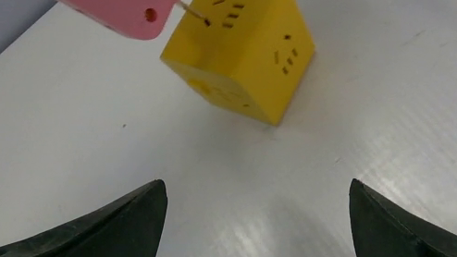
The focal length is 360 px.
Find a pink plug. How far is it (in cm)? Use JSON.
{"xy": [124, 0], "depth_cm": 14.8}
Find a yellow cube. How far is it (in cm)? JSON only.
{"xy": [245, 59], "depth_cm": 18.1}
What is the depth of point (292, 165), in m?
0.21
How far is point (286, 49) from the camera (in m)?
0.20
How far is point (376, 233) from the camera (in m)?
0.11
